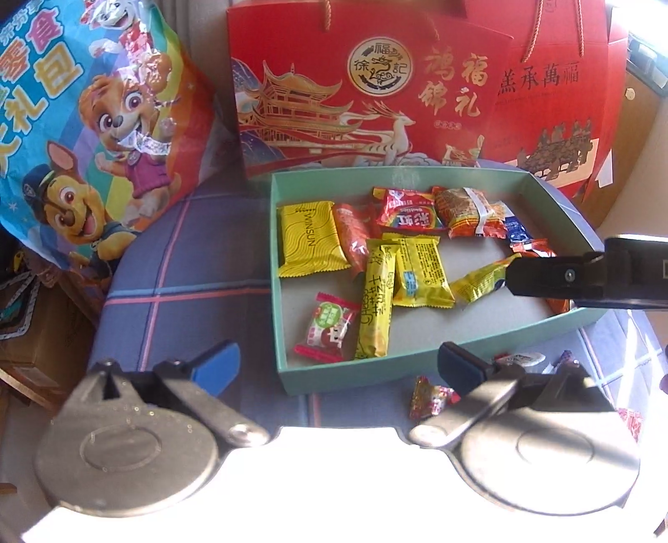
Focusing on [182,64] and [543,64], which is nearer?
[182,64]

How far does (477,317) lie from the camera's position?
11.34 inches

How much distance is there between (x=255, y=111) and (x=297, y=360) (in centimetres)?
26.7

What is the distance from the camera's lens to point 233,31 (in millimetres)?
231

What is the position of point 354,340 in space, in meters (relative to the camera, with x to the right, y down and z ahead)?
(0.015, 0.062, 0.262)

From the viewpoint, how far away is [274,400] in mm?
234

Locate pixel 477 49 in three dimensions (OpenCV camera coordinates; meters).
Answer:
(0.160, -0.248, 0.259)

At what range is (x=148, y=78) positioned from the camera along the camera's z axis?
266mm

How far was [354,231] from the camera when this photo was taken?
33.3 centimetres

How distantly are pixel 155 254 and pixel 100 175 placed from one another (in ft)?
0.41

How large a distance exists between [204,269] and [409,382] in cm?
24.0

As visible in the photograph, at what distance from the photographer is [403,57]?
27.1 cm

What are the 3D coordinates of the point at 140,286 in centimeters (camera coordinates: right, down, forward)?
(-22.2, 2.0, 30.1)

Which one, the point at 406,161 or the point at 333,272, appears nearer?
the point at 333,272

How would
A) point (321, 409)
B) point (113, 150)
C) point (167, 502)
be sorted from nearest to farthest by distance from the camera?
point (167, 502) < point (321, 409) < point (113, 150)

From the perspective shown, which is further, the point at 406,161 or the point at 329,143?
the point at 406,161

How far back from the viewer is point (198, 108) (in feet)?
1.10

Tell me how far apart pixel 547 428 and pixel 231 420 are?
7.4cm

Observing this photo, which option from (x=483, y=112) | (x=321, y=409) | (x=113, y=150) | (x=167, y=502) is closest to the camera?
(x=167, y=502)

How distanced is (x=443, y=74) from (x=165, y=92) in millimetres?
330

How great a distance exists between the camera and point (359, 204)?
0.38 m

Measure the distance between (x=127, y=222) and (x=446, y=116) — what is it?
42.8cm

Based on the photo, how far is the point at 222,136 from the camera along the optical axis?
375 mm
